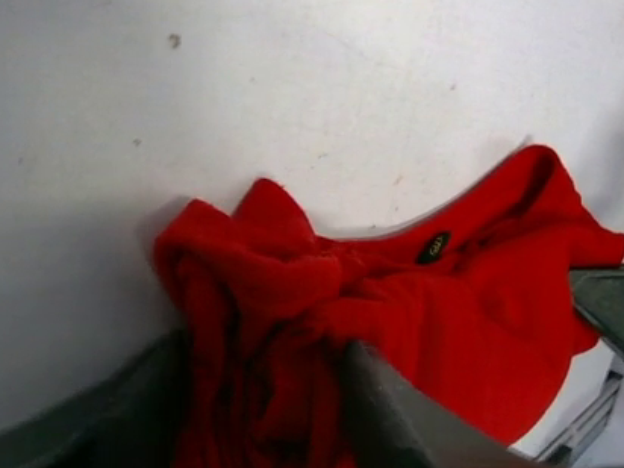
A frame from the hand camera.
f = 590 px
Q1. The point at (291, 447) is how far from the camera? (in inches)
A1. 5.5 in

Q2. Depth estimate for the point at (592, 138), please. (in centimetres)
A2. 36.0 cm

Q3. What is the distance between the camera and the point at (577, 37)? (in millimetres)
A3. 297 mm

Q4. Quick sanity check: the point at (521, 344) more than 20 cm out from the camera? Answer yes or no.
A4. yes

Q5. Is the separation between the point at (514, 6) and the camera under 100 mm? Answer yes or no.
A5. no

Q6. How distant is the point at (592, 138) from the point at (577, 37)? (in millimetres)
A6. 83 mm

